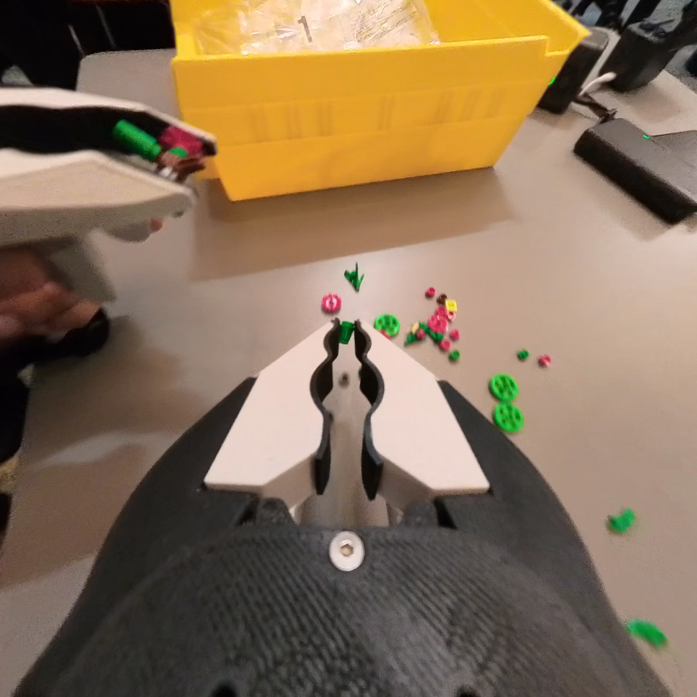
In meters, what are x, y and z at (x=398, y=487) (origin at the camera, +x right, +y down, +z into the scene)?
(0.012, 0.033, 0.069)

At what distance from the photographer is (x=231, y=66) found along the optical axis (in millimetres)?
169

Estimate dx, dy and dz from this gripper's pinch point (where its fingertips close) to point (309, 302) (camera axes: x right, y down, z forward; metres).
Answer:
(-0.030, -0.021, 0.068)

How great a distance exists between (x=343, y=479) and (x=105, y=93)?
45.9 centimetres

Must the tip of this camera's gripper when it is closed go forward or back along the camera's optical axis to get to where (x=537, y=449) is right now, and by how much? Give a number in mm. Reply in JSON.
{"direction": "forward", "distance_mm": 32}

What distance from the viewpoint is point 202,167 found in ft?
0.34

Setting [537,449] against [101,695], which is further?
[537,449]

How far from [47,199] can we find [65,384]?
0.15 meters

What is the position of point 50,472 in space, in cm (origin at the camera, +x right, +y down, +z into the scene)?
(-16.7, 6.9, 16.4)

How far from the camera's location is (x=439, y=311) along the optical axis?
0.715ft

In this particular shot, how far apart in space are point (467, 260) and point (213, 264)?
0.21 metres

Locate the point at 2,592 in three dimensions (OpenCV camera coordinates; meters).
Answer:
(-0.167, 0.118, 0.141)

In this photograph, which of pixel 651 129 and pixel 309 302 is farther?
pixel 651 129

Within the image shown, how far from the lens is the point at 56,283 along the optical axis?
0.12 meters

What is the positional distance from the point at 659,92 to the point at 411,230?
0.45 m

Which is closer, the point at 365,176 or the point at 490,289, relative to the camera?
the point at 490,289

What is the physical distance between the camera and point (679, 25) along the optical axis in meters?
0.32

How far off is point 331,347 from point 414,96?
21.3 centimetres

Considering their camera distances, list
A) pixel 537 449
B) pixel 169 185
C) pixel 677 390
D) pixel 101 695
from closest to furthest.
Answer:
pixel 101 695 → pixel 169 185 → pixel 537 449 → pixel 677 390

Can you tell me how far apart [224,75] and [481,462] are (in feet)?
0.78

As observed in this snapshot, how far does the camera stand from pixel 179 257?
0.23 meters

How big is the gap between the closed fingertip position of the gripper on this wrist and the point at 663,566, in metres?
0.22

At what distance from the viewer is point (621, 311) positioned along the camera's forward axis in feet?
0.77

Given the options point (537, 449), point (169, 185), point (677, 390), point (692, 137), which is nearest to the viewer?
point (169, 185)

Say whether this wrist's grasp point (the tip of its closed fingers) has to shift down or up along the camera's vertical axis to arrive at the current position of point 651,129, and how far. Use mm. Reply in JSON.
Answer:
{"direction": "up", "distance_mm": 247}

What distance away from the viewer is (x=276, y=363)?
10.1 centimetres

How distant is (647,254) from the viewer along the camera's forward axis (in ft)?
0.86
